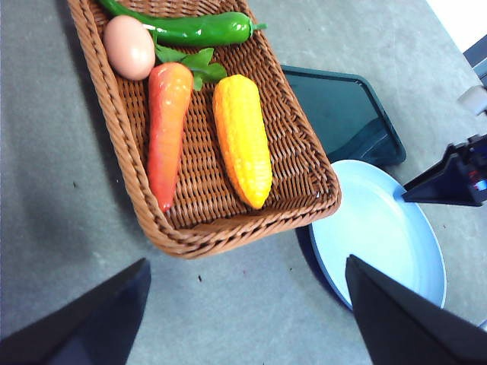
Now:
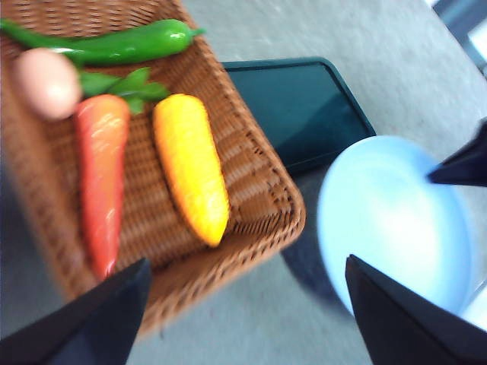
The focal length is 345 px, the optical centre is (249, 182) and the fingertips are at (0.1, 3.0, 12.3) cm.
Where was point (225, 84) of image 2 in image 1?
[278, 74]
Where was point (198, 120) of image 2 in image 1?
[253, 97]
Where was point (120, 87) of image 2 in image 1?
[188, 62]
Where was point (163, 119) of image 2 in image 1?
[223, 94]
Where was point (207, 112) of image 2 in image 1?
[260, 96]
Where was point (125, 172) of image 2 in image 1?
[186, 134]
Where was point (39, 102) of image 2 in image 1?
[120, 61]
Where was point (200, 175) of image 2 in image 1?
[251, 144]
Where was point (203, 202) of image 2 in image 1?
[251, 168]
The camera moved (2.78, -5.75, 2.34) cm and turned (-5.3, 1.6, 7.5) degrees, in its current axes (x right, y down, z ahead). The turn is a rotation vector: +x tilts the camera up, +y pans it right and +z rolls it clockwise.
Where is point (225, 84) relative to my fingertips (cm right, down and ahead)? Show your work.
Match in image 1: (278, 74)
Lens distortion: small
With the camera's turn undone = (278, 74) rotated by (5.3, -1.6, -7.5) degrees = (252, 36)
Disparity in y = 36 - 84 = -48 px
Pixels from centre = 36 - 182 = -146 px
Depth = (focal length * move down - pixels from centre * move ahead) / disparity = (345 * (-5.75) - (-146) * 2.34) / (-48) = (-1983.75 - (-341.64)) / (-48) = -1642.11 / (-48) = 34.2 cm
Right of the camera = (x - centre x) * depth / focal length = (225 - 249) * 34.2 / 345 = -2.4 cm
Down from the camera = (y - centre y) * depth / focal length = (84 - 182) * 34.2 / 345 = -9.7 cm
Offset = (right, down, depth) - fingertips = (-2.4, -9.7, 34.2) - (0.1, 3.0, 12.3) = (-2.5, -12.7, 21.9) cm
Between the fingers? no
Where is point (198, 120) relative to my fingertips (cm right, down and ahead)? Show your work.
Match in image 1: (253, 97)
Lens distortion: small
With the camera's turn undone = (253, 97) rotated by (5.3, -1.6, -7.5) degrees = (230, 63)
Disparity in y = 63 - 120 = -57 px
Pixels from centre = 63 - 182 = -119 px
Depth = (focal length * move down - pixels from centre * move ahead) / disparity = (345 * (-5.75) - (-119) * 2.34) / (-57) = (-1983.75 - (-278.46)) / (-57) = -1705.29 / (-57) = 29.9 cm
Right of the camera = (x - centre x) * depth / focal length = (198 - 249) * 29.9 / 345 = -4.4 cm
Down from the camera = (y - centre y) * depth / focal length = (120 - 182) * 29.9 / 345 = -5.4 cm
Offset = (right, down, depth) - fingertips = (-4.4, -5.4, 29.9) - (0.1, 3.0, 12.3) = (-4.5, -8.4, 17.6) cm
Between the fingers? no
